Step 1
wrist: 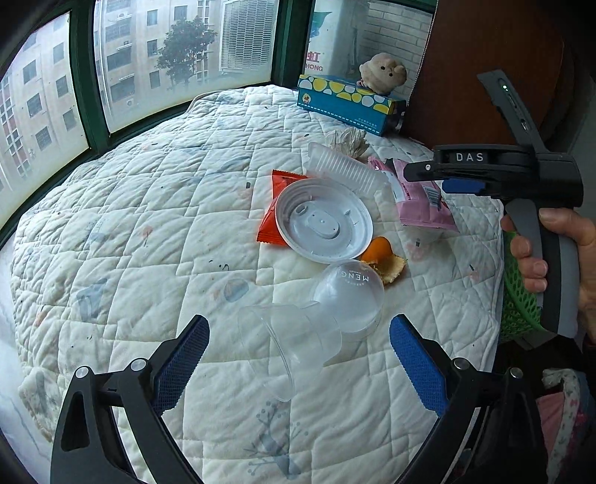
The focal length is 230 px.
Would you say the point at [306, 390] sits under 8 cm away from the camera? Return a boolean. False
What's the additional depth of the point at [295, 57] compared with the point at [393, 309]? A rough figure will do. 38 cm
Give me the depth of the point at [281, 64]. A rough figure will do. 58 cm
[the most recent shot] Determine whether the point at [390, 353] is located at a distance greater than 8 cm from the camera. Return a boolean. True
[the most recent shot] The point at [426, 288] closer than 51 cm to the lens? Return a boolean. True
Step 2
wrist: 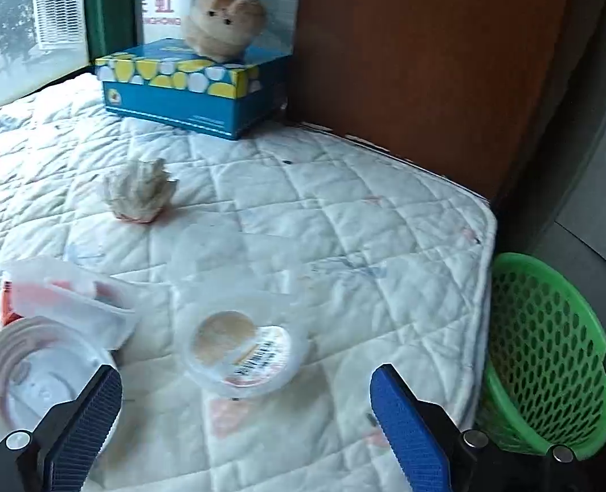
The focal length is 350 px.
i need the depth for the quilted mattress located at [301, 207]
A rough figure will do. 33 cm
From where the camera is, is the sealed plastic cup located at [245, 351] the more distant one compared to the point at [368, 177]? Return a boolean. False
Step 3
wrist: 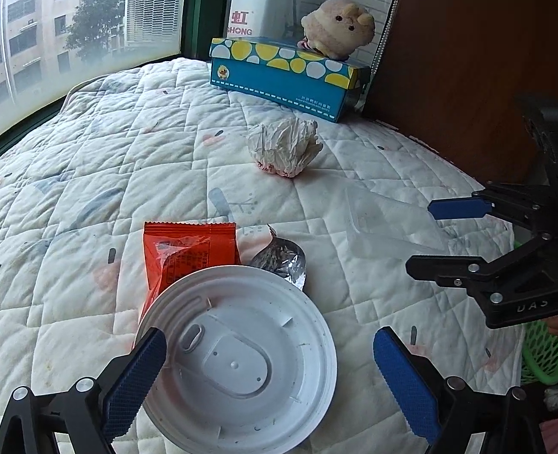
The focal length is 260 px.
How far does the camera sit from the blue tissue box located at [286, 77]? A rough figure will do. 33 cm
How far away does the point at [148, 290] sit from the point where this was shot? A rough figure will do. 15 cm
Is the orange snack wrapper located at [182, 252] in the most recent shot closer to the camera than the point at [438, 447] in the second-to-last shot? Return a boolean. False
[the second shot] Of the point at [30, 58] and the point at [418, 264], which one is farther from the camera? The point at [30, 58]
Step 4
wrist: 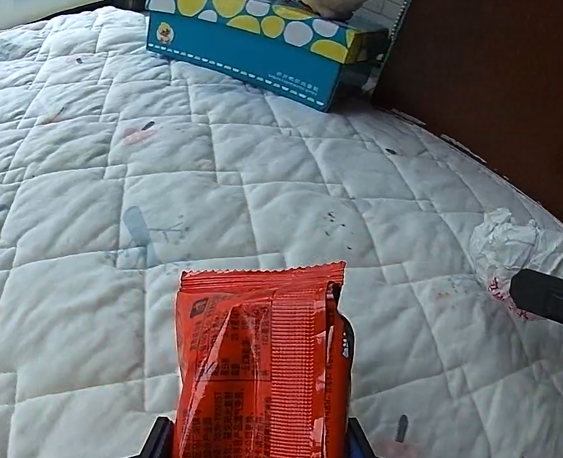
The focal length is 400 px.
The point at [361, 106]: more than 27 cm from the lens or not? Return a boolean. True
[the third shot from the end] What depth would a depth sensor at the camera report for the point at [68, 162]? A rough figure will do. 34 cm
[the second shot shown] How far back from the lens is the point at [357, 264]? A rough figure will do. 28 cm
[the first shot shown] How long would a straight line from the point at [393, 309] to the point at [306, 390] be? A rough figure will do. 11 cm
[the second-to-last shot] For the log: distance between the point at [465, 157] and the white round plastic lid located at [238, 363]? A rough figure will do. 45 cm
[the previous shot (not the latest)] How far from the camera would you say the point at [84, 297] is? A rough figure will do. 13 cm
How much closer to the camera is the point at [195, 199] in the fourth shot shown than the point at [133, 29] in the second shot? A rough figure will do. 35 cm
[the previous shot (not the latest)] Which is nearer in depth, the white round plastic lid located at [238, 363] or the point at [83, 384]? The point at [83, 384]
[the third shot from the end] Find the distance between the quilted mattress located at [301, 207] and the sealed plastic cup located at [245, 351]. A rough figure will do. 17 cm
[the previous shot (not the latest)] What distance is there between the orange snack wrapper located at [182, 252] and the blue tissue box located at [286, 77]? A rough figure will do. 30 cm
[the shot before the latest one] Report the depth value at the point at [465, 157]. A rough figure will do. 35 cm
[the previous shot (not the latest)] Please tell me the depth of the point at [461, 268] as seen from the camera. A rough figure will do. 13 cm
